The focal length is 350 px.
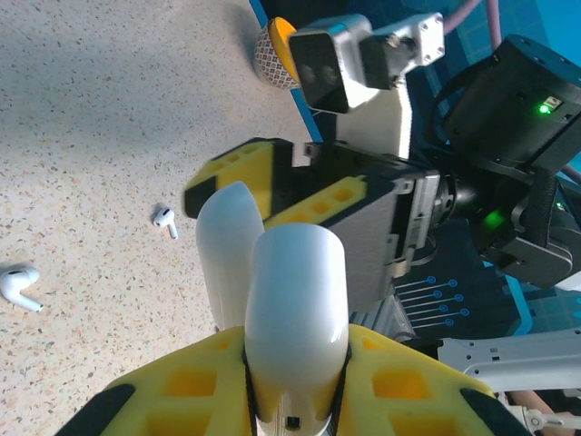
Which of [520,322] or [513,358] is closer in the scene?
[513,358]

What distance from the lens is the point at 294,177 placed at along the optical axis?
0.23 meters

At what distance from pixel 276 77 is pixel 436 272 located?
0.51m

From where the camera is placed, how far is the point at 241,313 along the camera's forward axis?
0.360 ft

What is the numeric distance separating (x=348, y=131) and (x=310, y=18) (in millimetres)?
593

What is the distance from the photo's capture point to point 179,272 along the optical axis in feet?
1.14

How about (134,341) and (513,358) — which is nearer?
(134,341)

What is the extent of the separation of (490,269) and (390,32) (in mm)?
675

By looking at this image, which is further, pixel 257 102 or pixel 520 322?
pixel 520 322

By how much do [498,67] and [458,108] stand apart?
0.03 m

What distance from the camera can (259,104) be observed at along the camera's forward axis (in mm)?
575

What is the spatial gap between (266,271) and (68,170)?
288 millimetres

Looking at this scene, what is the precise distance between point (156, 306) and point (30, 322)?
98 mm

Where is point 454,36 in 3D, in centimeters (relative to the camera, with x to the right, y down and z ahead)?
(28.1, -31.0, 60.0)

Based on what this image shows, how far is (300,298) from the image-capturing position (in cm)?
6.5

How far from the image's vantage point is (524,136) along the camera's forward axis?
0.19 m

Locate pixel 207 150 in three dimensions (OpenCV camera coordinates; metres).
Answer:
(-0.103, -0.083, 0.437)

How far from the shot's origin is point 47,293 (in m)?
0.25

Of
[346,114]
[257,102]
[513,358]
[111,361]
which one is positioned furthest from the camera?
[257,102]

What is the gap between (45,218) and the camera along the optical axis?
265mm

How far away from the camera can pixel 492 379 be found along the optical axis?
1.335 feet

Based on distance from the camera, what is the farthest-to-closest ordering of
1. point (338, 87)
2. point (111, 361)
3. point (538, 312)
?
point (538, 312), point (111, 361), point (338, 87)

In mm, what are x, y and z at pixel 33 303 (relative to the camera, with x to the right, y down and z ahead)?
(-174, 58, 236)
